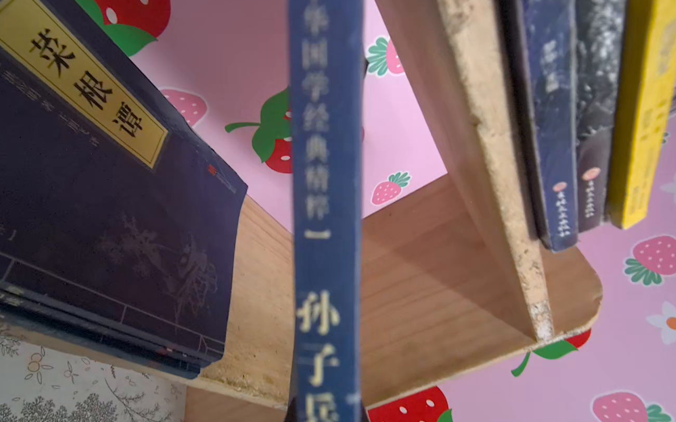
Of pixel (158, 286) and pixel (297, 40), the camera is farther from pixel (158, 286).
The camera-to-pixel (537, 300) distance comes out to 23.6 cm.
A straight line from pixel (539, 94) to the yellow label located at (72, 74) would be 21.2 cm long.
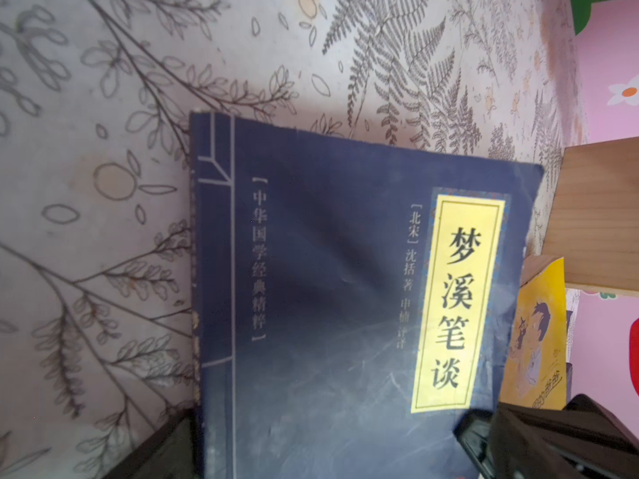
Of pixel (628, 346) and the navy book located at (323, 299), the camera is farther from pixel (628, 346).
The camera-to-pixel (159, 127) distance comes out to 9.2 cm.
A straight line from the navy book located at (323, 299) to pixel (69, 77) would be 8.8 cm long.
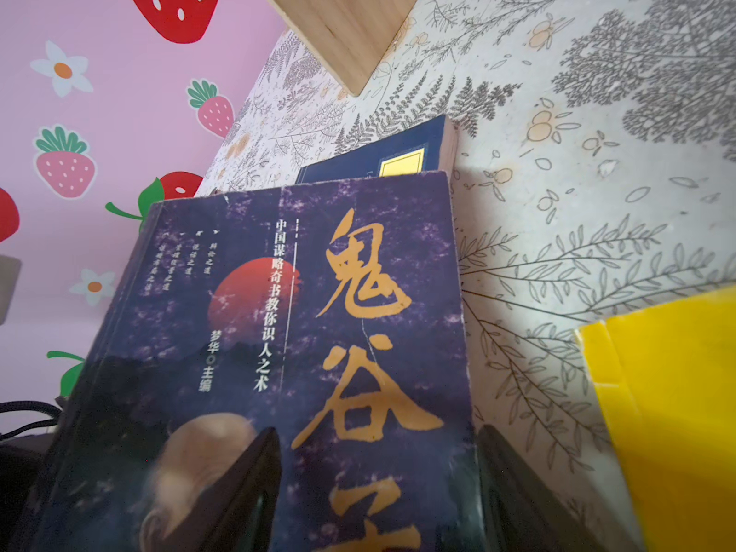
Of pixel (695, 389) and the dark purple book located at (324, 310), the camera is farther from the dark purple book located at (324, 310).
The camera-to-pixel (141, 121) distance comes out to 52.7 cm.
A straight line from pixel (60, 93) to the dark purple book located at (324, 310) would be 61.2 cm long.
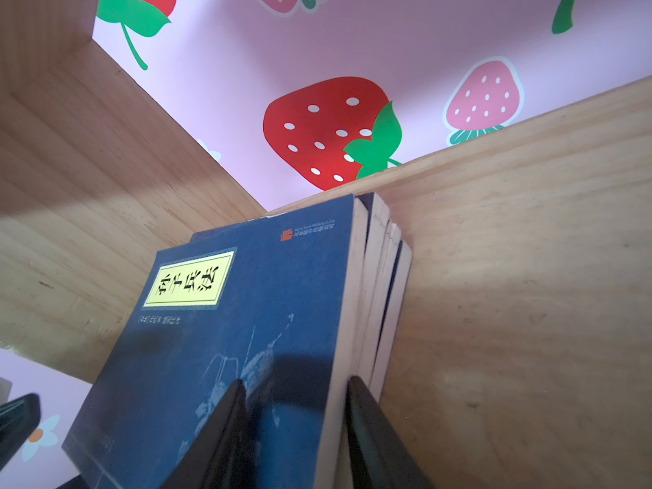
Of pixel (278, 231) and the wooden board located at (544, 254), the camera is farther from pixel (278, 231).
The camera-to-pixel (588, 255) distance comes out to 10.3 cm.
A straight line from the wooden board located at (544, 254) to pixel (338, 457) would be 10.0 cm long.
